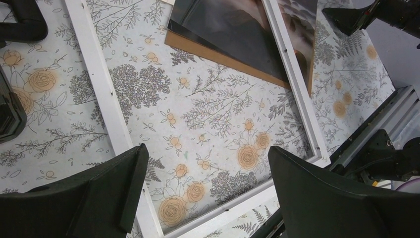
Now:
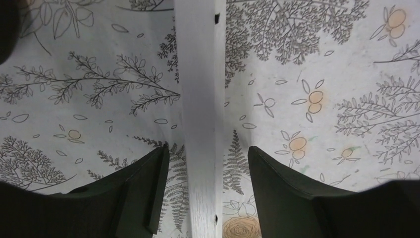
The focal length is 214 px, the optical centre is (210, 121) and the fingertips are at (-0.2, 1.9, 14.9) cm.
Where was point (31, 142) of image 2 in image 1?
[21, 188]
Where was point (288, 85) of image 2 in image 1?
[155, 115]
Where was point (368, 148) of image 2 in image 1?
[210, 132]
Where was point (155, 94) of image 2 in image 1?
[93, 137]
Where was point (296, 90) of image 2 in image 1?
[160, 116]
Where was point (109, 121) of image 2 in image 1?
[70, 159]
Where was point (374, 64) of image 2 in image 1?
[186, 97]
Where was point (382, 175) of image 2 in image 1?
[227, 144]
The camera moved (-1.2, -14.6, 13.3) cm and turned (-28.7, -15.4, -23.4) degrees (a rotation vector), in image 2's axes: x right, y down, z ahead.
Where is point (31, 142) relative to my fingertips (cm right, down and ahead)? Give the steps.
Match in image 1: (21, 188)
Lens distortion: small
Corrected for the turn = (21, 188) rotated by (28.7, 15.4, 23.4) degrees = (110, 18)
Shift in y = 18 - 142 = -124 px
Pixels from centre = 18 - 121 = -103 px
Depth = (focal length * move down - pixels from centre * move ahead) / shift = (214 * (-14.6) - (-103) * 13.3) / (-124) = (-3124.4 - (-1369.9)) / (-124) = -1754.5 / (-124) = 14.1 cm
Right of the camera: about -12.0 cm
Down from the camera: about 1.4 cm
From the fingertips = (right, down, depth) - fingertips = (-12.0, 1.4, 14.1) - (-0.2, 1.9, 14.9) = (-11.8, -0.5, -0.8) cm
Is that point where the fingertips would close? no
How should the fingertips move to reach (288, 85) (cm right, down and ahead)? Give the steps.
Match in image 1: (155, 115)
Lens distortion: small
Corrected for the turn = (155, 115) rotated by (28.7, 15.4, 23.4) degrees = (241, -13)
Shift in y = -13 - 85 = -98 px
Pixels from centre = -13 - 121 = -134 px
Depth = (focal length * move down - pixels from centre * move ahead) / shift = (214 * (-14.6) - (-134) * 13.3) / (-98) = (-3124.4 - (-1782.2)) / (-98) = -1342.2 / (-98) = 13.7 cm
Right of the camera = (x - centre x) * depth / focal length = (288 - 210) * 13.7 / 214 = 5.0 cm
Down from the camera = (y - centre y) * depth / focal length = (85 - 121) * 13.7 / 214 = -2.3 cm
From the fingertips = (right, down, depth) - fingertips = (5.0, -2.3, 13.7) - (-0.2, 1.9, 14.9) = (5.2, -4.2, -1.2) cm
Is that point where the fingertips would close? no
